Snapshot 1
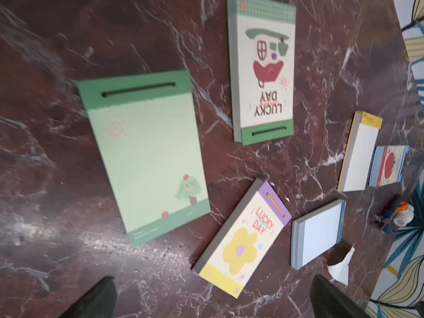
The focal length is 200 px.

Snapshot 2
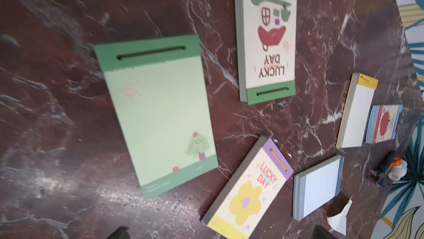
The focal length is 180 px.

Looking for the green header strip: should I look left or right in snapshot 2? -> Left
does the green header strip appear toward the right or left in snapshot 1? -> Left
